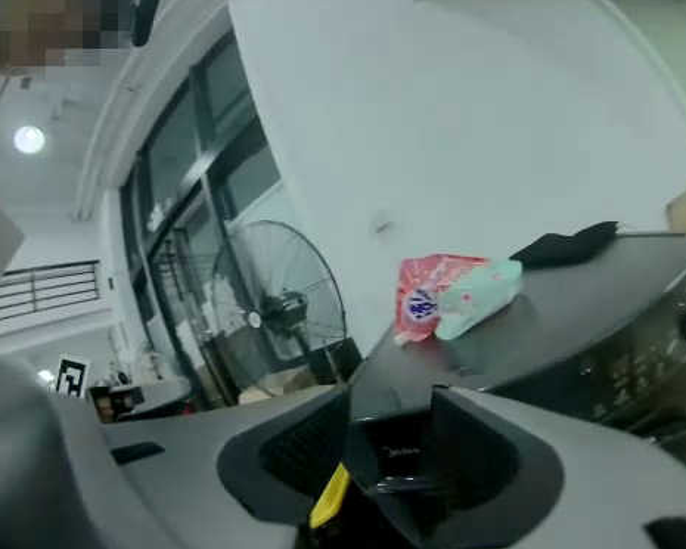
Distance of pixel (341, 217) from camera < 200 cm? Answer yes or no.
yes
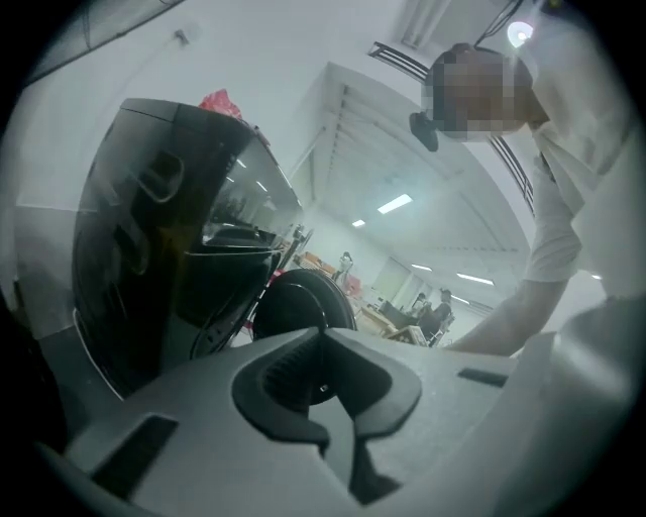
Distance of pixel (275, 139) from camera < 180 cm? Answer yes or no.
yes
